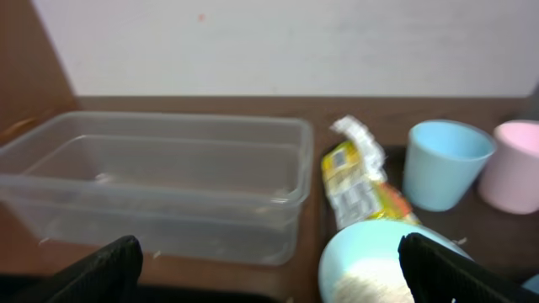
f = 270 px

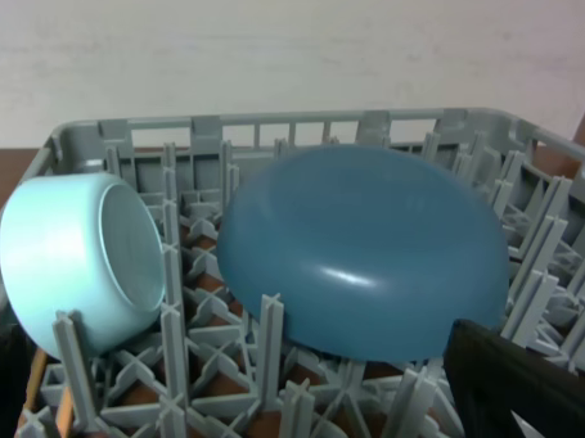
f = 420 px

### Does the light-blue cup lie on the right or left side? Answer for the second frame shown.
Left

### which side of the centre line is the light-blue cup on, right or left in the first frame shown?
Right

